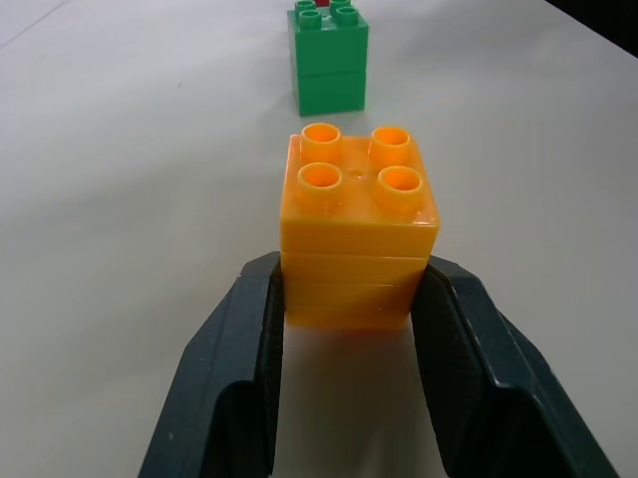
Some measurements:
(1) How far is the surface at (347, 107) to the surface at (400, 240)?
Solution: Approximately 127mm
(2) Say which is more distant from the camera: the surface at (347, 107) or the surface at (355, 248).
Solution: The surface at (347, 107)
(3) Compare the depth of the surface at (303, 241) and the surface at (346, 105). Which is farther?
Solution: The surface at (346, 105)
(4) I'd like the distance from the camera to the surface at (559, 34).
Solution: Approximately 250mm
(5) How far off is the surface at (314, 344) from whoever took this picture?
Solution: Approximately 95mm
